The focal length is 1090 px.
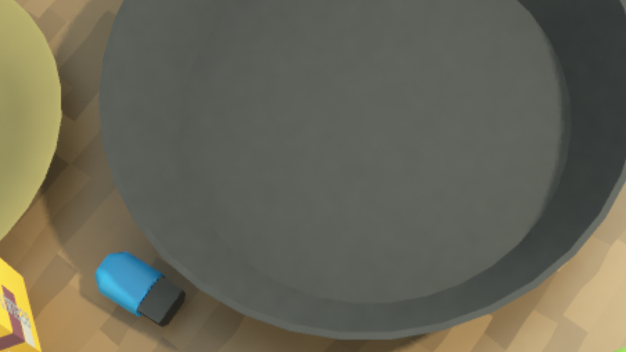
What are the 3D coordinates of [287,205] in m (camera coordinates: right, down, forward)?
(-0.012, 0.014, 0.503)

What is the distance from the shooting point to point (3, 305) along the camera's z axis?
459 millimetres

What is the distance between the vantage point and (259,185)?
509mm

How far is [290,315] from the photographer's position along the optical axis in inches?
17.69

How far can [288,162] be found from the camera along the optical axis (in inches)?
20.15

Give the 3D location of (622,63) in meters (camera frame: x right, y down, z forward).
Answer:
(0.137, -0.050, 0.478)

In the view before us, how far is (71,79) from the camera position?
1.788 ft

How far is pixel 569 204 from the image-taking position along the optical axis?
0.472 meters

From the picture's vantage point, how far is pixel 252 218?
1.650 ft

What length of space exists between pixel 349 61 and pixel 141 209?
129 millimetres

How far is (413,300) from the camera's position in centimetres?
47.8

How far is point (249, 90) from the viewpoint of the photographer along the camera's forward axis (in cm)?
52.8

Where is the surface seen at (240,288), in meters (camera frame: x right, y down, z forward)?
(-0.031, 0.048, 0.461)
